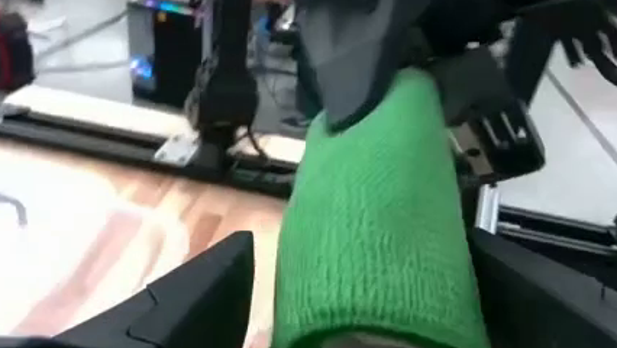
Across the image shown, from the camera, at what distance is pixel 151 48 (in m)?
2.386

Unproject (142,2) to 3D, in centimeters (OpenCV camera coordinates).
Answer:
(-81.5, -84.4, 228.8)

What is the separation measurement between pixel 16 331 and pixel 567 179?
2.677 meters

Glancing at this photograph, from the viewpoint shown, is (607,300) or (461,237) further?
(461,237)

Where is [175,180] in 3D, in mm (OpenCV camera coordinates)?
(-192, 9, 678)

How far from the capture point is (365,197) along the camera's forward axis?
9.9 cm

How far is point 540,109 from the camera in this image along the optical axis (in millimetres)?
3382

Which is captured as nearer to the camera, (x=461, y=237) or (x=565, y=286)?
(x=565, y=286)

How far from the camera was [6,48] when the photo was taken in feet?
8.139

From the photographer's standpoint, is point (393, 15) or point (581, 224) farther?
point (581, 224)

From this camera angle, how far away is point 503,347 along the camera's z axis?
0.085 meters

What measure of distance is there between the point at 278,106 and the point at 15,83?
4.839 ft

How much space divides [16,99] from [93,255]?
42.3 cm

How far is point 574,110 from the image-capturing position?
345.2 cm

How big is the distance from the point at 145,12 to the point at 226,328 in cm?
249.7

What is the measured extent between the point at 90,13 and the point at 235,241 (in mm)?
4058

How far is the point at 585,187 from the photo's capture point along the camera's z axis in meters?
2.473

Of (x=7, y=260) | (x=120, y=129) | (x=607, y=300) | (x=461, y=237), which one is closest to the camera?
(x=607, y=300)

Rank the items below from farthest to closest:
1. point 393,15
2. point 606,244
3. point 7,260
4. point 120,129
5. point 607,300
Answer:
point 120,129, point 606,244, point 7,260, point 393,15, point 607,300

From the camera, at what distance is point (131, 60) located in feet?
8.214

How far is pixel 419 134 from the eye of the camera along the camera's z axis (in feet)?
0.389

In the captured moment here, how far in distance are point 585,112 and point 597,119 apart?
11.0 cm

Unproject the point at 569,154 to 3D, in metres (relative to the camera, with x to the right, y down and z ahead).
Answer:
(1.572, -0.118, 2.801)
